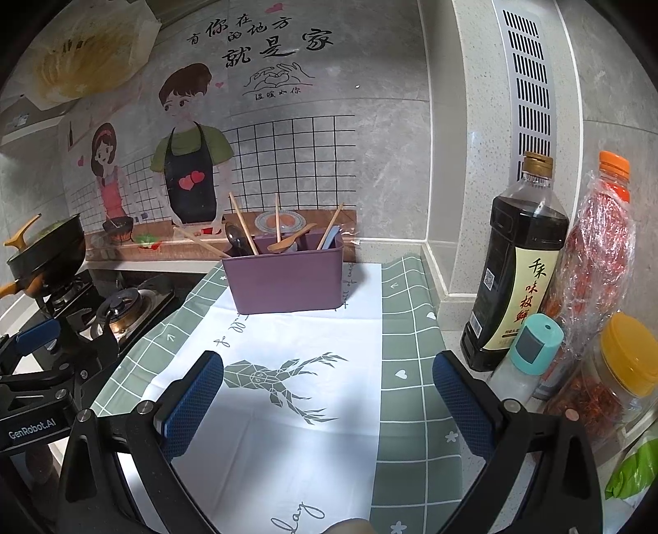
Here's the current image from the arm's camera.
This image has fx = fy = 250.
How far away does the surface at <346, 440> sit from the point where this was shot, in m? 0.216
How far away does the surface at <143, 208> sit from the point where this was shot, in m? 0.576
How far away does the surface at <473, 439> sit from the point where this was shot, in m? 0.062
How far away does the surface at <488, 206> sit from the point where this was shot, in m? 0.262
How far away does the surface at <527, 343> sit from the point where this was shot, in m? 0.176
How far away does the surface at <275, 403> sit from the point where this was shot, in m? 0.261
